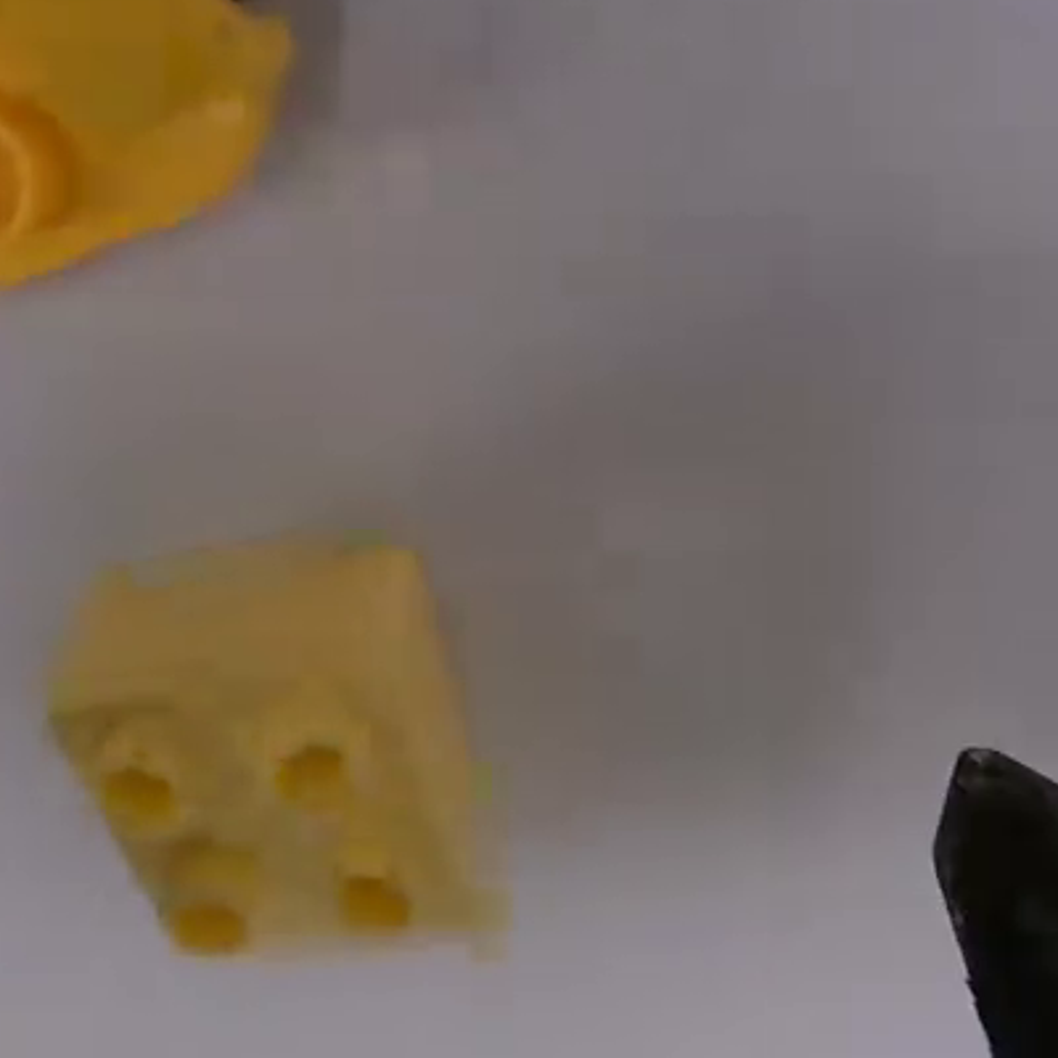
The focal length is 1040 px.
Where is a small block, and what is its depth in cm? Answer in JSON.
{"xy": [276, 755], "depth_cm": 9.1}
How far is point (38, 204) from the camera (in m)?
0.07
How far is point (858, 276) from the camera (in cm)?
8.8
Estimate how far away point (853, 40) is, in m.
0.08
